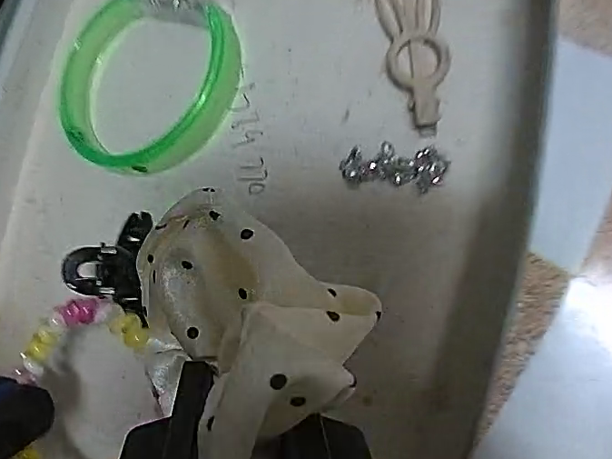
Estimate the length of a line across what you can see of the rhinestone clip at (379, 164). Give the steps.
True size ~ 3.2 cm
Edges: (342, 161), (447, 172)
Apparent size = sqrt((447 - 342)**2 + (172 - 161)**2) = 106 px
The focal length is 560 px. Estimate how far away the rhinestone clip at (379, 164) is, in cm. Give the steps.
Depth = focal length * true size / apparent size = 560 * 3.2 / 106 = 16.9 cm
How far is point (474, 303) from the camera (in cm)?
14.6
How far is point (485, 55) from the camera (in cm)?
15.2
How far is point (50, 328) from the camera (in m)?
0.19
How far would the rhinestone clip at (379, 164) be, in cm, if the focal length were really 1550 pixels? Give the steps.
Depth = focal length * true size / apparent size = 1550 * 3.2 / 106 = 46.8 cm
